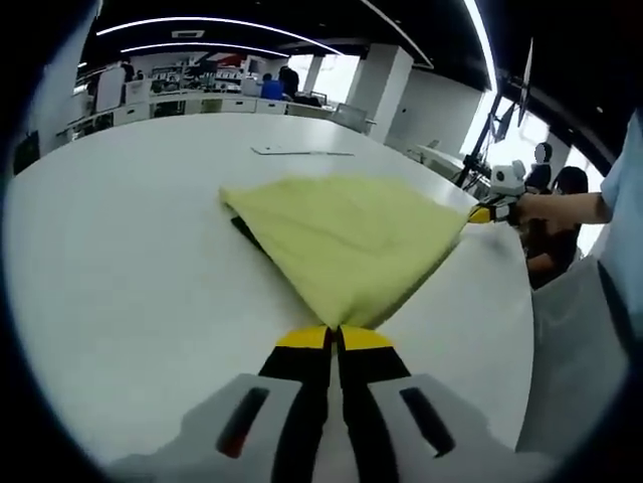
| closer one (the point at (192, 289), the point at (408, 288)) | the point at (192, 289) |
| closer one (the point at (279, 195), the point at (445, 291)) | the point at (445, 291) |
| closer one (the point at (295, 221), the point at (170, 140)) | the point at (295, 221) |
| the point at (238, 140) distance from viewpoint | 435 mm |
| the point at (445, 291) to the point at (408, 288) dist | 59 mm |
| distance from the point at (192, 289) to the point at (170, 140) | 457 mm |
